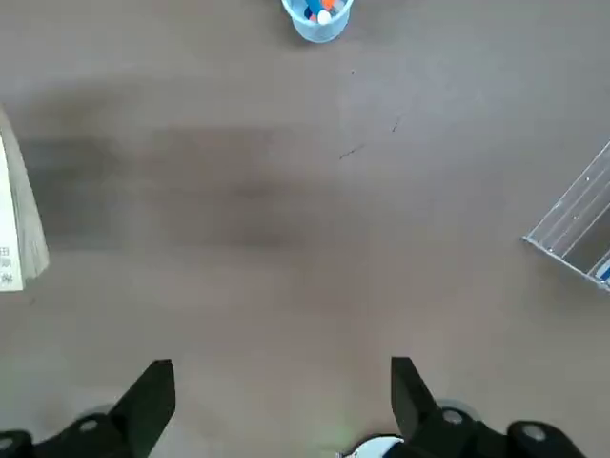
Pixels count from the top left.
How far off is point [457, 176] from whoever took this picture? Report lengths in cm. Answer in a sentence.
Point [457, 176] lies at roughly 55.4 cm from the camera.

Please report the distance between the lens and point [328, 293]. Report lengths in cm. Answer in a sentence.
Relative to the camera, point [328, 293] sits at a depth of 62.3 cm.

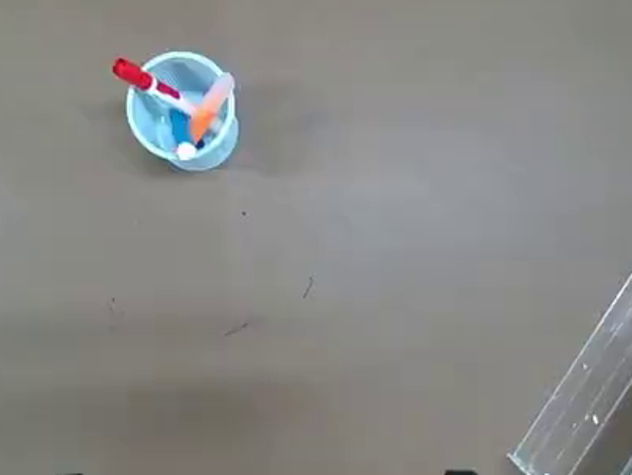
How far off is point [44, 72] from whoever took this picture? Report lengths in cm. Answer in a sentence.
Point [44, 72] lies at roughly 60.4 cm from the camera.

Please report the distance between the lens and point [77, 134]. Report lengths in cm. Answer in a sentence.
Relative to the camera, point [77, 134] sits at a depth of 60.3 cm.

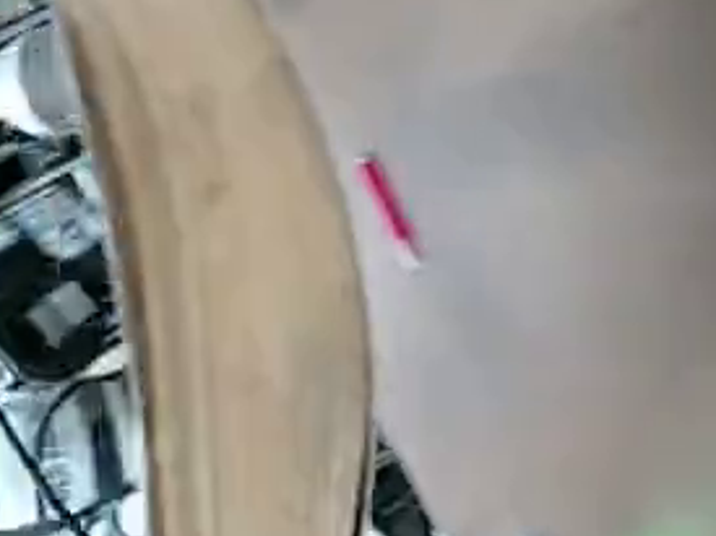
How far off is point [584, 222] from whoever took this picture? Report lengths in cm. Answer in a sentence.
Point [584, 222] lies at roughly 71.4 cm from the camera.

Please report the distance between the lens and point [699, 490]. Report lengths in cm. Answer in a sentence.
Relative to the camera, point [699, 490] sits at a depth of 76.0 cm.

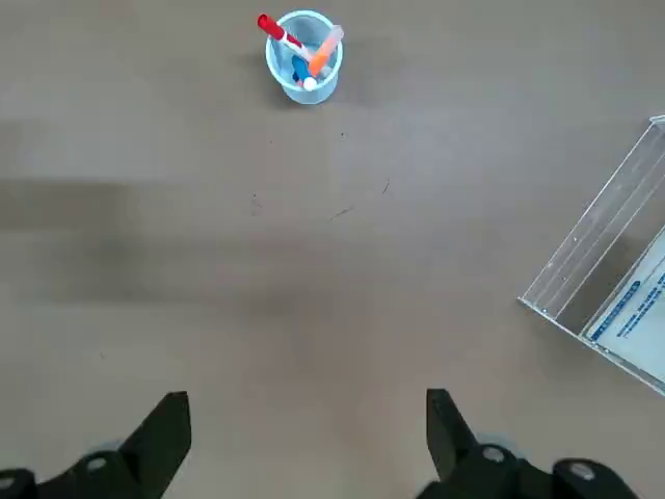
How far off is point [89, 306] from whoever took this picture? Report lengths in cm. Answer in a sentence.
Point [89, 306] lies at roughly 63.3 cm from the camera.

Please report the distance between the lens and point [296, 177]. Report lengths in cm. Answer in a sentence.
Relative to the camera, point [296, 177] sits at a depth of 59.1 cm.

